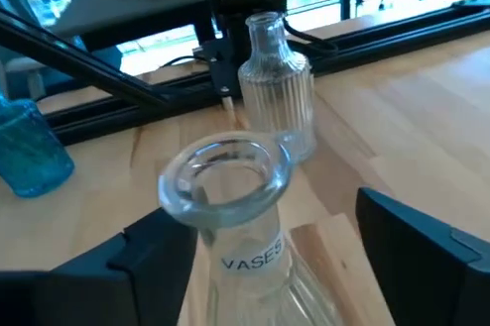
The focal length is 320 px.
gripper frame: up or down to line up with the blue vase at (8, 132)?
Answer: Go down.
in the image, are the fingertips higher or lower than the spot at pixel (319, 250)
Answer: In the image, the fingertips appear higher than the spot at pixel (319, 250).
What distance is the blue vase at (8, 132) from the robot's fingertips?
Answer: 0.294 m from the fingertips.
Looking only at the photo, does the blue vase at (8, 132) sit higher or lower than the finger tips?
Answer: The blue vase at (8, 132) is higher in the photo.
